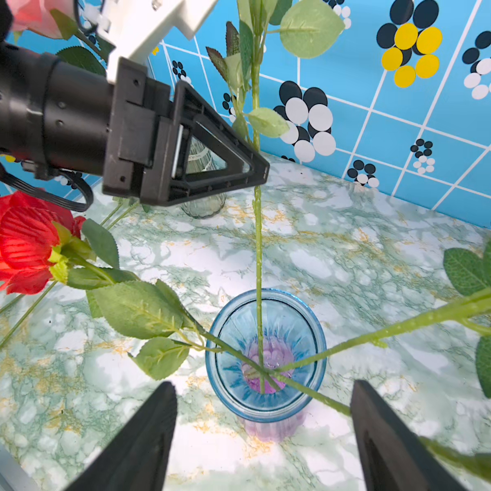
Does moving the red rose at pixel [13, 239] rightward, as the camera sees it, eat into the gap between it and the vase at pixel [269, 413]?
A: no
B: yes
B: yes
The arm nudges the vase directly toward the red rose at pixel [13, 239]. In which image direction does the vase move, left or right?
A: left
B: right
A: left
